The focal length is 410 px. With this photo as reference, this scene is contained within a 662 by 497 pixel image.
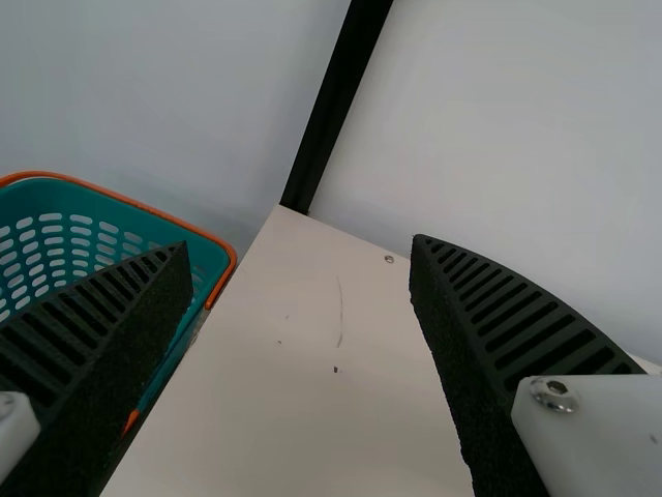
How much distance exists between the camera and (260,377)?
344mm

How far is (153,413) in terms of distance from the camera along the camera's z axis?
29.1 cm

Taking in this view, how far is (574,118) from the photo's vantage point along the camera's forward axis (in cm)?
47.1

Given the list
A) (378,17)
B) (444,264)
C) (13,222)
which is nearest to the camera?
(444,264)

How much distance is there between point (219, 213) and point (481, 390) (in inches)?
23.51

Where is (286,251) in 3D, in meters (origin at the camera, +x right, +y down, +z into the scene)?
(-0.053, 0.011, 0.474)

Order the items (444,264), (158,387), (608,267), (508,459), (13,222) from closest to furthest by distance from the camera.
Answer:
(508,459), (444,264), (158,387), (13,222), (608,267)

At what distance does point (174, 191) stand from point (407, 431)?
479mm

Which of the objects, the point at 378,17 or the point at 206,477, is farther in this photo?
the point at 378,17

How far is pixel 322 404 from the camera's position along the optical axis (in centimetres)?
34.7

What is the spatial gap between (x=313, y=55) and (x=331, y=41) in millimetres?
26

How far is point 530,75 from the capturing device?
0.453m

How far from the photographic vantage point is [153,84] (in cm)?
53.2

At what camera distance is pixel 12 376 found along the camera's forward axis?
74mm

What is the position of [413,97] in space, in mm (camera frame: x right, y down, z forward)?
(99, -174, 488)

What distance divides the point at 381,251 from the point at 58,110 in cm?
50.8

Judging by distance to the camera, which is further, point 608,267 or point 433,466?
point 608,267

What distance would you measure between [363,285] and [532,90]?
0.977 feet

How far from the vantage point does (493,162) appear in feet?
1.692

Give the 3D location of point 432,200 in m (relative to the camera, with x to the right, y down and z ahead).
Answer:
(0.141, -0.057, 0.559)

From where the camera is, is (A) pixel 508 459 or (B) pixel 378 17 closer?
(A) pixel 508 459

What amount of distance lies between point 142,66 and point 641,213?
68.1 cm

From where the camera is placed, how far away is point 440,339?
0.337ft
